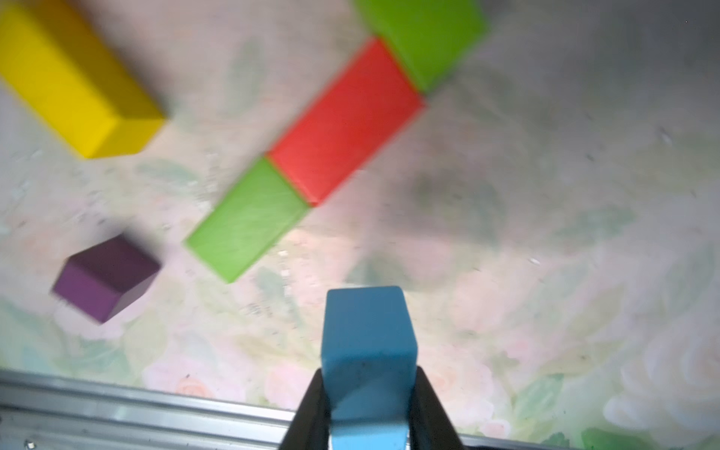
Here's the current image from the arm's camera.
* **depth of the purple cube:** 131 mm
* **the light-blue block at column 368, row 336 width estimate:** 29 mm
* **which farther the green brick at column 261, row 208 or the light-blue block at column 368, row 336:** the green brick
